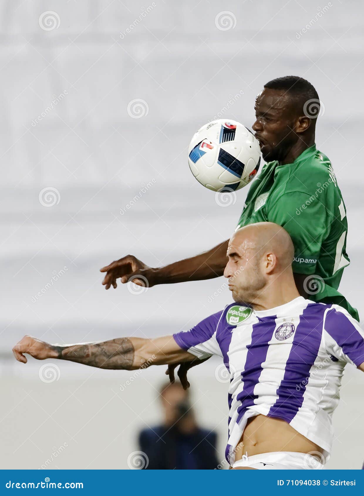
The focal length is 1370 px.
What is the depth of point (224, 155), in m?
5.05
